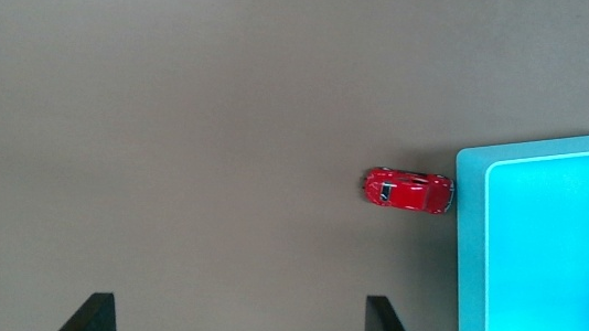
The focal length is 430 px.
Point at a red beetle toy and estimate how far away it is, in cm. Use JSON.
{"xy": [408, 191], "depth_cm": 51.0}
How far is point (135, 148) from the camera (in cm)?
53.5
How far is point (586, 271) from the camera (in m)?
0.562
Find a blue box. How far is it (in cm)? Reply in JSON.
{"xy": [472, 258], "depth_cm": 50.2}
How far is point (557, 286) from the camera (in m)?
0.567
